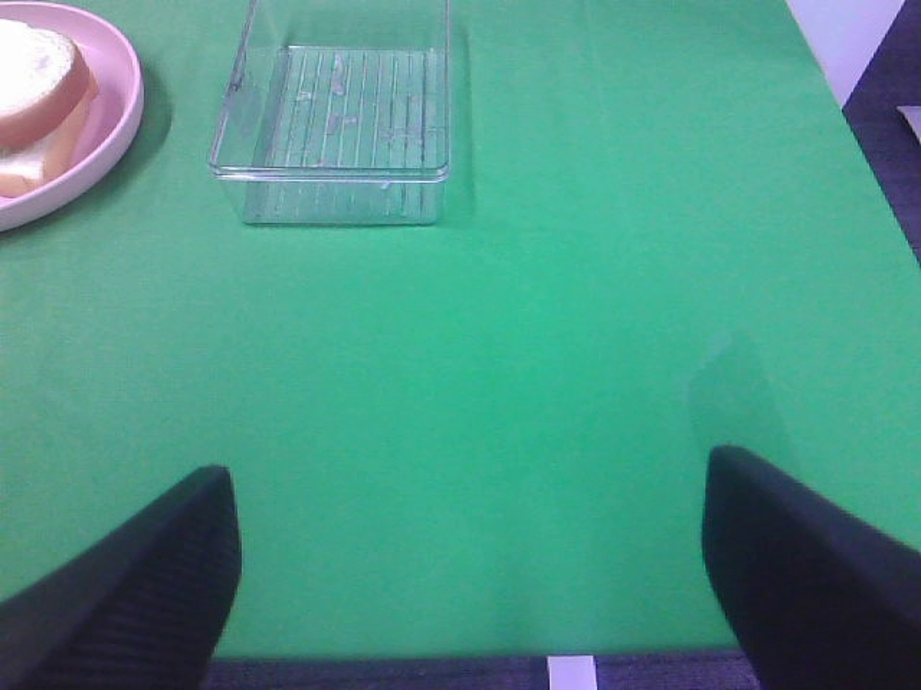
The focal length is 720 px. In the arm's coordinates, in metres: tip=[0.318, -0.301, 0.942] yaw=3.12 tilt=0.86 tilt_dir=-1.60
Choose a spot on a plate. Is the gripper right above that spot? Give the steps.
Plate: pixel (112, 121)
Going straight down, the gripper lands at: (439, 631)
Gap right in the picture ~ -0.215 m
Gap up in the picture ~ 0.308 m
Picture right, in the arm's axes = (cos(yaw), sin(yaw)) = (cos(3.12), sin(3.12)) = (-1.000, 0.022)
Picture up, in the arm's axes = (-sin(yaw), cos(yaw)) = (-0.022, -1.000)
Move = gap right * picture right + gap up * picture up = -0.215 * (-1.000, 0.022) + 0.308 * (-0.022, -1.000) = (0.208, -0.313) m
Goal = tip + move = (0.318, -0.301) + (0.208, -0.313) = (0.526, -0.614) m
Length of the move = sqrt(0.208**2 + (-0.313)**2) = 0.376 m
Lined up (within 0.02 m)? 0.376 >= 0.02, so no
